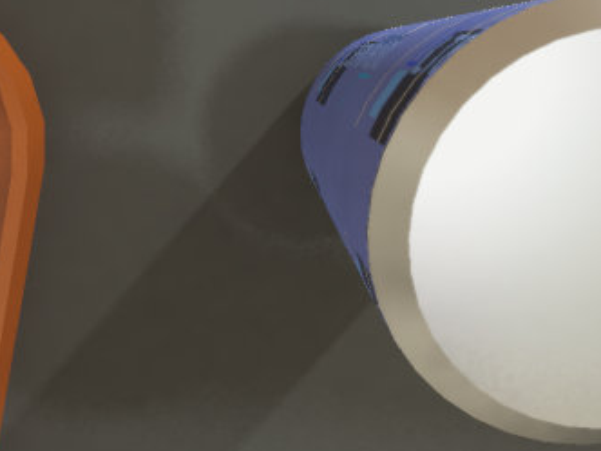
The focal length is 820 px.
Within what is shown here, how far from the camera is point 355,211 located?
0.346 feet

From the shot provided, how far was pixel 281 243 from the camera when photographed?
0.228 meters

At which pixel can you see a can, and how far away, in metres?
(572, 205), 0.092 metres

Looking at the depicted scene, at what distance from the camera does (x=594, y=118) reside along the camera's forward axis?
0.296ft

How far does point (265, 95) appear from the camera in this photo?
22.0 centimetres

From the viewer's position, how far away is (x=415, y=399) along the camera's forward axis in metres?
0.240

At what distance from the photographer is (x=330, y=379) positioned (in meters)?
0.237
